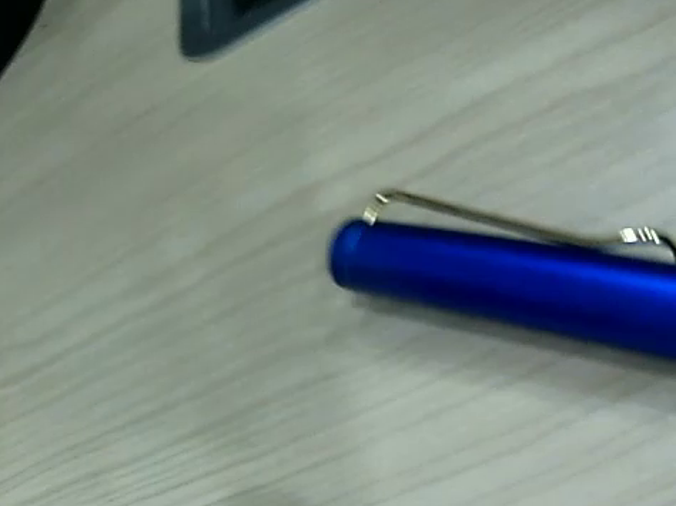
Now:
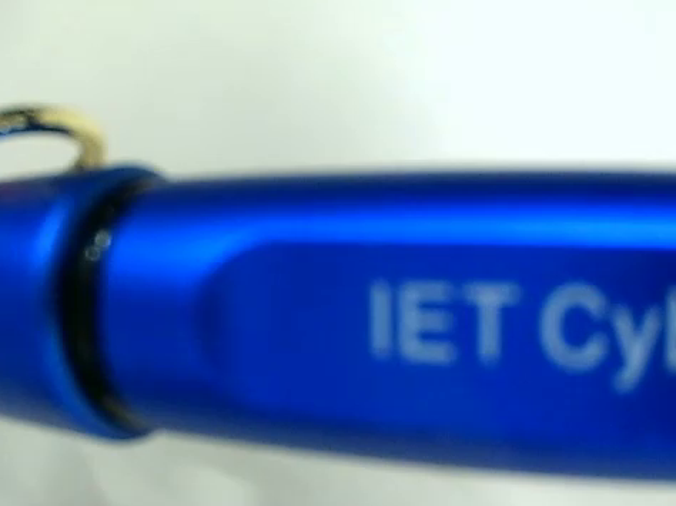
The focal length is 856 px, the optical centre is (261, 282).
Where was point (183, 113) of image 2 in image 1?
[631, 187]
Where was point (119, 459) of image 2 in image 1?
[544, 358]
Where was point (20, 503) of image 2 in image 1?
[450, 366]
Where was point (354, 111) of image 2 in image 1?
out of view
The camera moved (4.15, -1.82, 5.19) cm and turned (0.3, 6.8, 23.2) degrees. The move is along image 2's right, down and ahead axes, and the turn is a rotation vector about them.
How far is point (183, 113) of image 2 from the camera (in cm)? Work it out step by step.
Same point in image 1: (631, 187)
Lens distortion: too large to triangulate
Estimated depth ≈ 7.8 cm
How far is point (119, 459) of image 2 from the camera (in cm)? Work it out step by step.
Same point in image 1: (544, 358)
Lens distortion: too large to triangulate
Estimated depth ≈ 7.2 cm
